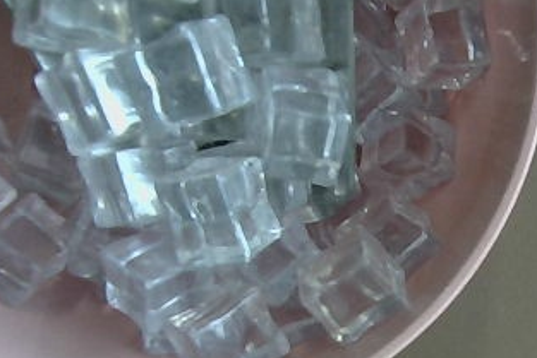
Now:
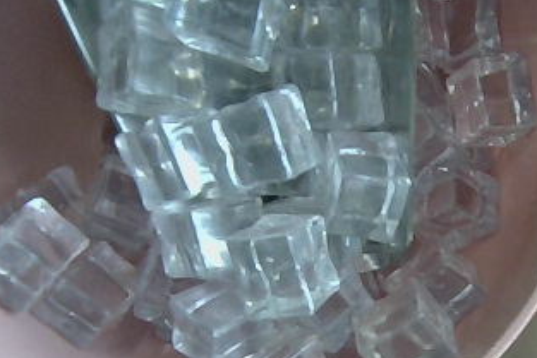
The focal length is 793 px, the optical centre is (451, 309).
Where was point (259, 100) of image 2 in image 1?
[183, 29]
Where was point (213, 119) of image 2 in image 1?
[136, 51]
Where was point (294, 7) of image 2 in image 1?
out of view
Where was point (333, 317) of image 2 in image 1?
[278, 270]
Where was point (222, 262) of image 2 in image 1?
[153, 210]
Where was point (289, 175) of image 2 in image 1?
[218, 111]
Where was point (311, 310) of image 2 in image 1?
[247, 258]
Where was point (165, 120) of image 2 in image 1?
[84, 55]
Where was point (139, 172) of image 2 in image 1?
[62, 114]
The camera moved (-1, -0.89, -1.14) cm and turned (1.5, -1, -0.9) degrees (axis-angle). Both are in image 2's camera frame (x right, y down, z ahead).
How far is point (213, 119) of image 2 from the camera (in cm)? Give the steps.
Match in image 1: (136, 51)
Lens distortion: small
With the camera's turn undone = (136, 51) rotated by (-1.5, 1, 0.9) degrees = (158, 71)
Disparity in x = 158 − 213 = -55 px
Pixels from centre = 158 − 451 = -293 px
Depth = (focal length × move right − pixels from centre × move ahead) ÷ disparity = (793 × (-1) − (-293) × (-1.14)) ÷ (-55) = (-793 − 334.02) ÷ (-55) = -1127.02 ÷ (-55) = 20.5 cm
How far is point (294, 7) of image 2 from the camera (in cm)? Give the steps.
Match in image 1: out of view, so can't triangulate
Depth ≈ 20.9 cm
